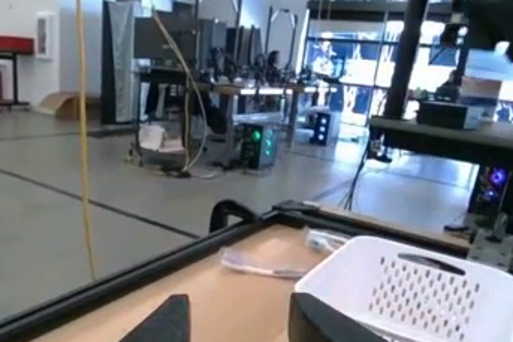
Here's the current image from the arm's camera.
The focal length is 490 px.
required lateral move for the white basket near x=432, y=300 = right
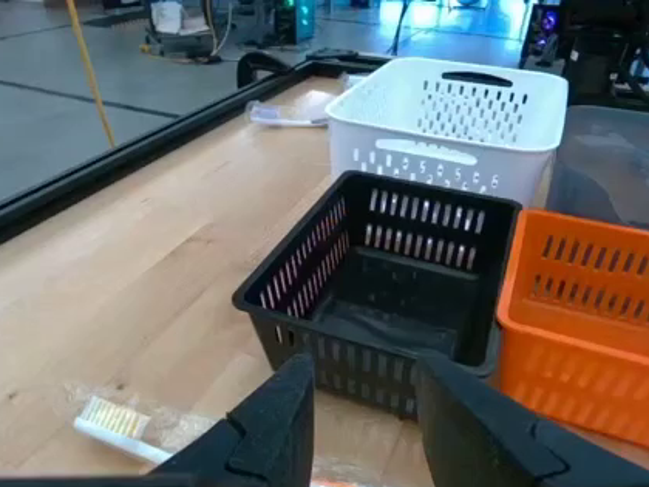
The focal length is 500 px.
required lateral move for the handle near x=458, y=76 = right
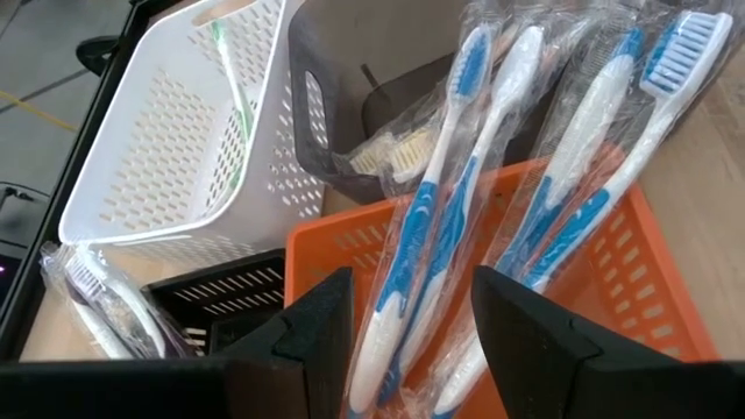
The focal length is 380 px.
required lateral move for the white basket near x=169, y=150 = left
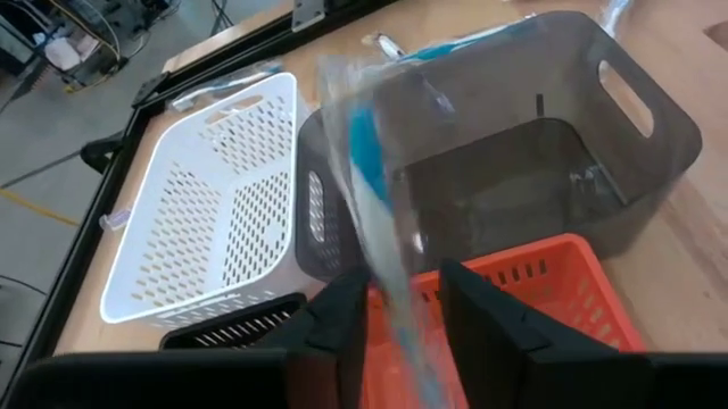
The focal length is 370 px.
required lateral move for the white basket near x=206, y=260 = left
